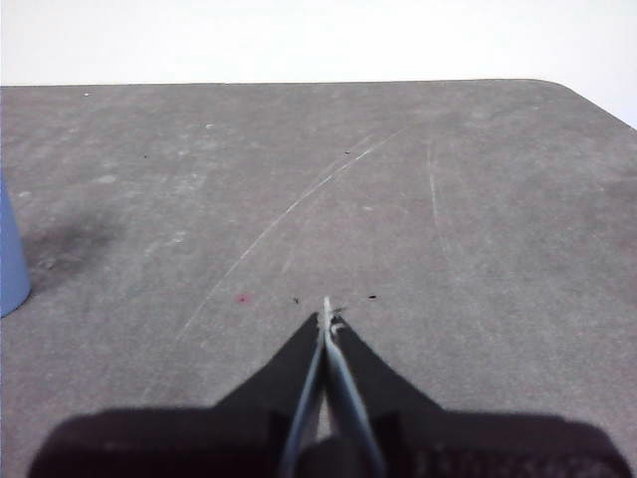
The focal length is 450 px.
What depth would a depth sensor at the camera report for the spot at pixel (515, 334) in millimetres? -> 281
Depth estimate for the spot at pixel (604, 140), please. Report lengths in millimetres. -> 535
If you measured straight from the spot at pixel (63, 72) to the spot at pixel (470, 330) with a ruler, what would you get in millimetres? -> 725
